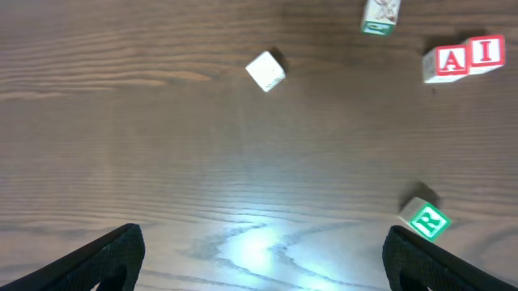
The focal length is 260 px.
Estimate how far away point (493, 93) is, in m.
0.277
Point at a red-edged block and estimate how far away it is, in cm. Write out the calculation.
Position in the image: (486, 47)
Edges: (484, 36), (488, 71)
Size in the image = √((488 − 484)² + (71 − 36)²) = 35 px
Physical size ≈ 3.3 cm
Depth = focal length × physical size / size in the image = 260 × 3.3 / 35 = 24.5 cm
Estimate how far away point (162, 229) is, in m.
0.340
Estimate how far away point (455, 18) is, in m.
0.282
